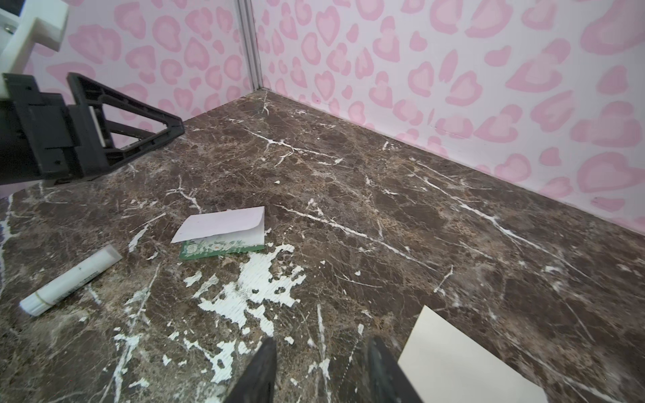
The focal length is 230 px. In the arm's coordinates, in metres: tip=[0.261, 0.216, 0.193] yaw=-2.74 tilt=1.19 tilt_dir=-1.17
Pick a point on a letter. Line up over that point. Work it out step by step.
Letter: pixel (223, 232)
Where the gripper would land: (320, 381)
Gap right in the picture: about -0.138 m
Gap up in the picture: about 0.159 m
Picture right, in the arm's axes = (cos(yaw), sin(yaw)) = (cos(-2.74), sin(-2.74)) = (-0.920, -0.391)
Picture up, in the arm's axes = (-sin(yaw), cos(yaw)) = (0.391, -0.920)
Move = gap right * picture right + gap up * picture up = -0.138 * (-0.920, -0.391) + 0.159 * (0.391, -0.920) = (0.189, -0.092) m
Target = tip + move = (0.261, 0.216) + (0.189, -0.092) = (0.450, 0.124) m
Distance to move = sqrt(0.189^2 + (-0.092)^2) = 0.210 m
Already lined up (within 0.02 m)? 0.210 >= 0.02, so no
